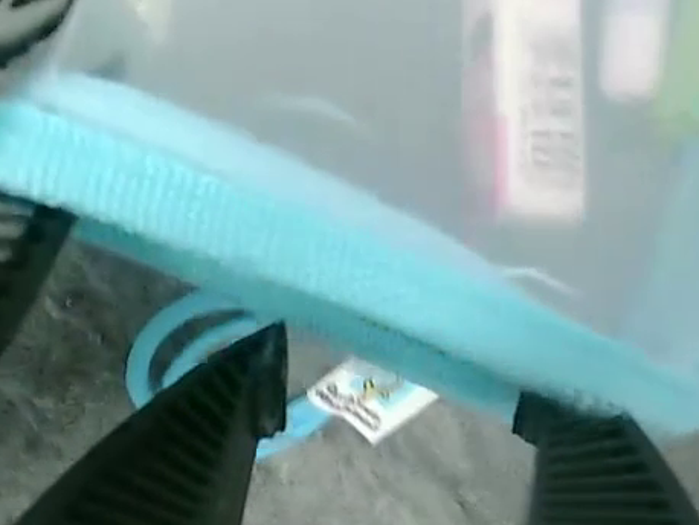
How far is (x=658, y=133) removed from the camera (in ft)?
0.626

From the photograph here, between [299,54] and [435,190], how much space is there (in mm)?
50

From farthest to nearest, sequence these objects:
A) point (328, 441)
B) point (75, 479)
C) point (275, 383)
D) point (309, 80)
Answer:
1. point (328, 441)
2. point (309, 80)
3. point (275, 383)
4. point (75, 479)

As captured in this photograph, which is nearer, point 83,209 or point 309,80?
point 83,209

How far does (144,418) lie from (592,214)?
0.138 meters

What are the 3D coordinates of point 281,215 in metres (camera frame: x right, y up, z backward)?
(-0.009, 0.006, -0.093)

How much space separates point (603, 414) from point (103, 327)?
0.138m

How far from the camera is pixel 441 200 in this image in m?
0.184

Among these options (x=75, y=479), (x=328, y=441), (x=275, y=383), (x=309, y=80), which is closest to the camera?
(x=75, y=479)

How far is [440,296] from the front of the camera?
0.098 meters

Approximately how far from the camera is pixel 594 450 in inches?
3.87

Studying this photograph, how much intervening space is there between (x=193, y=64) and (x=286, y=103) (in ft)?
0.079

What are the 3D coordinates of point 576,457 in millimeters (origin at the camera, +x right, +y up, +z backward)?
(32, -27, -97)

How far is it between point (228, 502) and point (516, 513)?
144 mm

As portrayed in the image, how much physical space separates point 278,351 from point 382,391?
89 millimetres

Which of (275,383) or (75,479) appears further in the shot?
(275,383)

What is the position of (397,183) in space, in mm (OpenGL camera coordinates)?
(13, 21, -180)

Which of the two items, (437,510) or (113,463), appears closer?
(113,463)

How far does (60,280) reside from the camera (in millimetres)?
188

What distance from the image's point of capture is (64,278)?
188mm

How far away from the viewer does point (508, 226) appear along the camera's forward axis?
190mm

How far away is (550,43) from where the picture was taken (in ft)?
0.590

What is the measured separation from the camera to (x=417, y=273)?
0.319 ft
